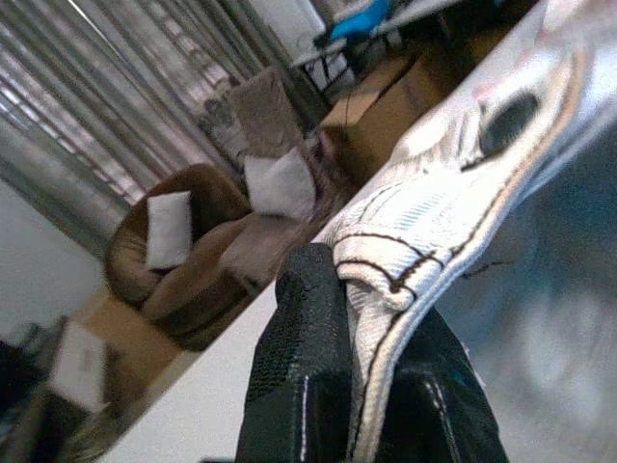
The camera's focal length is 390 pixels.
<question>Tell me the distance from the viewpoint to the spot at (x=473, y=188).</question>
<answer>7.1 centimetres.</answer>
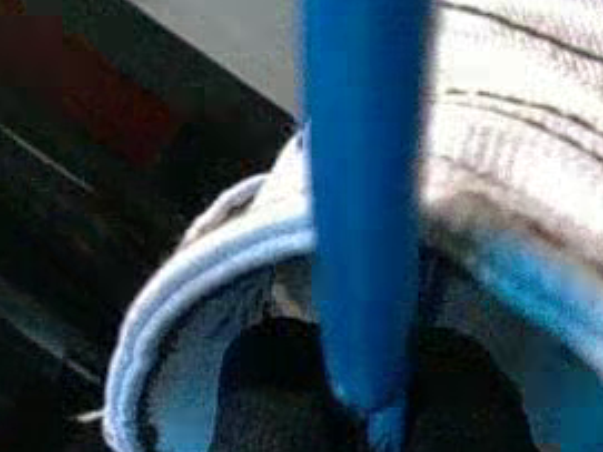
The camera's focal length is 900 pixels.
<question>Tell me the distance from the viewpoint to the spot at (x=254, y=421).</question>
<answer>7.2 centimetres.</answer>
